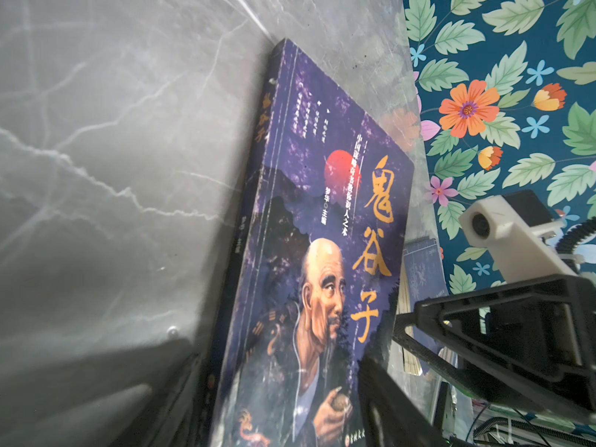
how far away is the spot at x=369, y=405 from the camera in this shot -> 8.3 cm.
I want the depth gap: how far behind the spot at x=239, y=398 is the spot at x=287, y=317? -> 2.3 cm.
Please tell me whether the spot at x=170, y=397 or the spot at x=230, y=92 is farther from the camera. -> The spot at x=230, y=92.
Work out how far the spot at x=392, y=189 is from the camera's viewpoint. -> 20.1 cm.
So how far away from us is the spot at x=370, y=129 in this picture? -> 18.4 cm.
